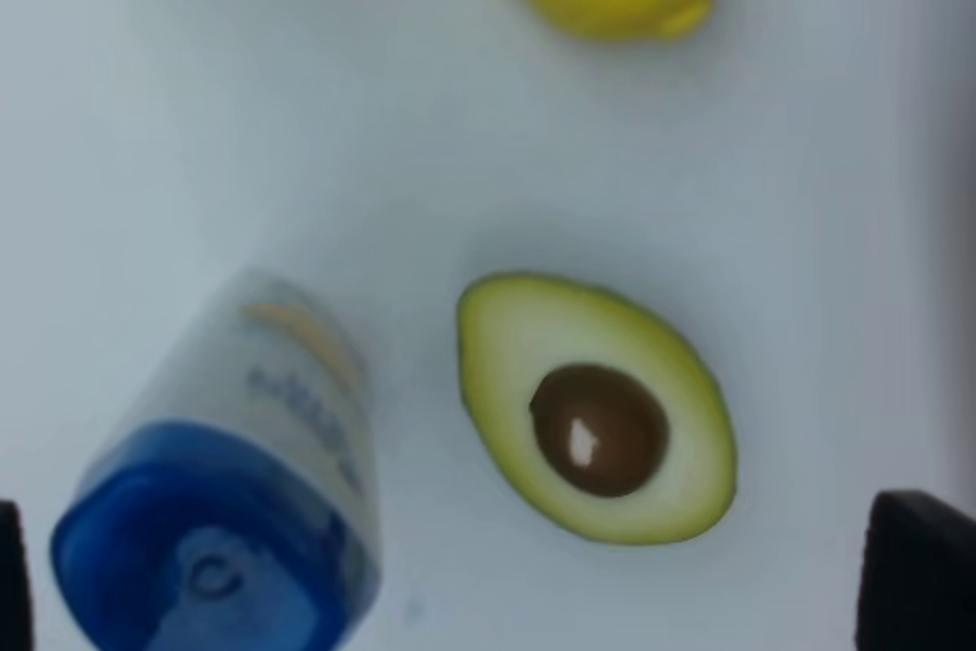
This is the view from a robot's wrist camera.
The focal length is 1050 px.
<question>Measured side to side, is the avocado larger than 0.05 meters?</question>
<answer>Yes.</answer>
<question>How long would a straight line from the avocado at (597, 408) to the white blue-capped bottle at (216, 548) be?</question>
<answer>Roughly 0.144 meters.</answer>
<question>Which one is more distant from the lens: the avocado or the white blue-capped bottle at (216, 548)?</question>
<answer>The avocado.</answer>
